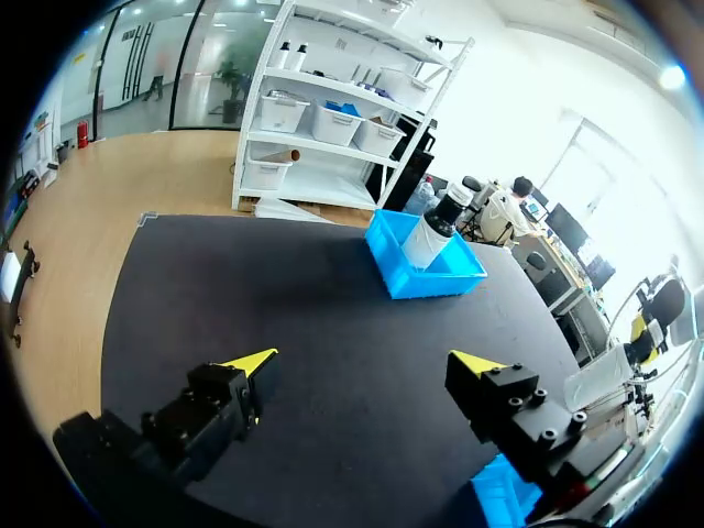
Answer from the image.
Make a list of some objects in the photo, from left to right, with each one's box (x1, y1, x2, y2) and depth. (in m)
office desk: [101, 216, 578, 528], 0.231 m
white metal shelf: [240, 164, 376, 210], 1.652 m
white plastic storage bin: [242, 155, 293, 190], 1.339 m
white metal shelf: [248, 118, 398, 168], 1.211 m
cardboard tube: [260, 150, 300, 163], 1.282 m
white plastic storage bin: [261, 96, 310, 133], 1.077 m
white metal shelf: [264, 67, 424, 121], 1.083 m
white plastic storage bin: [312, 105, 364, 146], 1.208 m
white plastic storage bin: [354, 120, 406, 157], 1.333 m
blue plastic bin: [365, 209, 487, 299], 0.517 m
white plastic storage bin: [376, 67, 431, 109], 1.119 m
black and white bottle: [402, 184, 472, 270], 0.362 m

